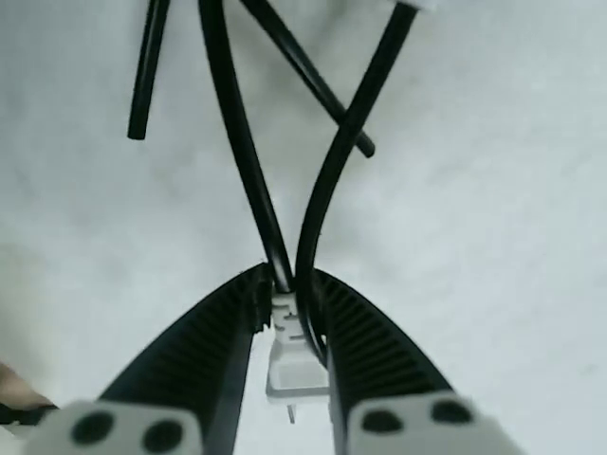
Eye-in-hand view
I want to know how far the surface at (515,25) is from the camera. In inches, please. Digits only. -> 4.5
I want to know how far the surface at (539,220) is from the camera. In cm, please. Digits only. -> 14.3
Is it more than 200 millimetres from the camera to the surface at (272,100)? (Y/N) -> N
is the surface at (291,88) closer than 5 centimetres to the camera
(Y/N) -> N
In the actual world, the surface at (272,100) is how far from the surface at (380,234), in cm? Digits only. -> 5.8
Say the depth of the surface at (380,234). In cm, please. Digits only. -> 14.8
